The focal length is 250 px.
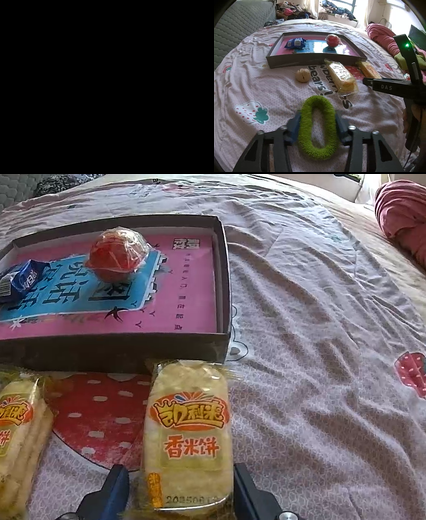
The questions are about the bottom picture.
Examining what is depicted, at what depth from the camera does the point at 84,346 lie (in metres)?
0.141

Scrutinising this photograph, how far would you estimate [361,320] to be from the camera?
0.226 metres

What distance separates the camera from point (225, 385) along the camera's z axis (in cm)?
13.1

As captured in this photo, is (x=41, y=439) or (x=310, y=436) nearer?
(x=41, y=439)

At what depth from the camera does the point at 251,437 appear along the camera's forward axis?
13.0cm

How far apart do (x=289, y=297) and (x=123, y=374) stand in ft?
0.536

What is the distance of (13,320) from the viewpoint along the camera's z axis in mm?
190

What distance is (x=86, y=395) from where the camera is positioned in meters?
0.143

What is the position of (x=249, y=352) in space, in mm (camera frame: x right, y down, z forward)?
(26, 3, 179)

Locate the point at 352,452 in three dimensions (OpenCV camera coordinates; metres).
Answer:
(0.086, 0.057, 0.126)

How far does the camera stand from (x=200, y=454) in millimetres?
97

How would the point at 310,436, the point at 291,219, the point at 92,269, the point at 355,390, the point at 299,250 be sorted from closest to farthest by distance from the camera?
the point at 310,436
the point at 355,390
the point at 92,269
the point at 299,250
the point at 291,219

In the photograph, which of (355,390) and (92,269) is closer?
(355,390)

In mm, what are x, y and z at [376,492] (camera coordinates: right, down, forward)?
(100, 76, 107)

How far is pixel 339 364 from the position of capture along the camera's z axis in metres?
0.176

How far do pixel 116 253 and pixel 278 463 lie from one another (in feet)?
0.619

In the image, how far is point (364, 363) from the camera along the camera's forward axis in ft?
0.597

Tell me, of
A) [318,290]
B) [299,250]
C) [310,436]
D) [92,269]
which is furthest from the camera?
[299,250]

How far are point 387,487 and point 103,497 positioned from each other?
0.513 feet

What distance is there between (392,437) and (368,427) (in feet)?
0.079

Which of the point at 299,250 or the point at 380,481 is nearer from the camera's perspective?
the point at 380,481

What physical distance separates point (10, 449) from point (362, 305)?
324 mm

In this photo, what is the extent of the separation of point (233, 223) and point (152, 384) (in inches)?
12.20
